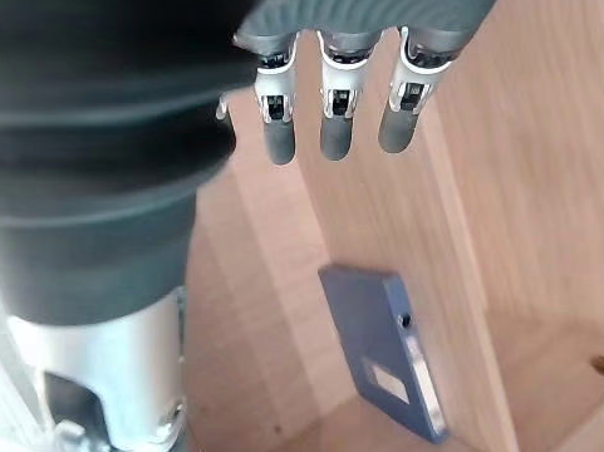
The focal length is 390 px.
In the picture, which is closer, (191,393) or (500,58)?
(191,393)

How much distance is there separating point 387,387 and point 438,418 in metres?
0.063

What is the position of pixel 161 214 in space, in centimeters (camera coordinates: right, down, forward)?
(-2.2, -0.2, 6.1)

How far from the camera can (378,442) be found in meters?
0.451

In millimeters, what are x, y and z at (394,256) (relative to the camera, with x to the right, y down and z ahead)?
(96, 33, 423)

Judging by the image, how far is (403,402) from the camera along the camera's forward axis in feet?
1.489

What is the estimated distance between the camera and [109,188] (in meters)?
0.052

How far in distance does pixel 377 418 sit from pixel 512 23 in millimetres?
490

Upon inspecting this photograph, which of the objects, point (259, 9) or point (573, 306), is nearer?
point (259, 9)

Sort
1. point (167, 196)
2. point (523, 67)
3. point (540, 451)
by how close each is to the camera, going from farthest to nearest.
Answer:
point (523, 67), point (540, 451), point (167, 196)

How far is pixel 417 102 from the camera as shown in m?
0.155

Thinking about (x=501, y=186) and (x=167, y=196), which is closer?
(x=167, y=196)

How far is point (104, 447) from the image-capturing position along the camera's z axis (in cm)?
7.3

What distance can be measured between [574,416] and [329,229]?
12.94 inches

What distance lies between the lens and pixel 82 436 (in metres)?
0.069

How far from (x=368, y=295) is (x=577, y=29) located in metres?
0.346

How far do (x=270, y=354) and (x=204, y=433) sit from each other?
0.395ft

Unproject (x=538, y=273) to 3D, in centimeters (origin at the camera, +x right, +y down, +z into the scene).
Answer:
(32.3, 6.8, 58.2)

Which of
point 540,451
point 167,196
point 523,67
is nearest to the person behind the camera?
point 167,196

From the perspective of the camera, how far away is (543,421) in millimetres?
436

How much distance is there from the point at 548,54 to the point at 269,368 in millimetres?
474

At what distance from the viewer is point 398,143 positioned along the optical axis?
18.1cm

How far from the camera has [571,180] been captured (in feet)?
1.665
